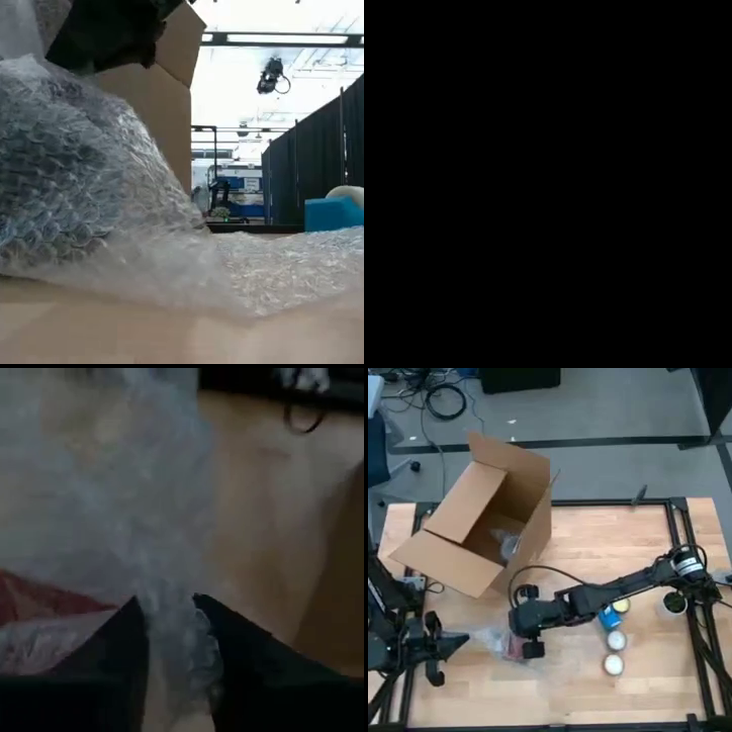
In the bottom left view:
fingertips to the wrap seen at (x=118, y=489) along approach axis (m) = 0.203
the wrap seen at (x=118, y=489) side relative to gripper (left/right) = left
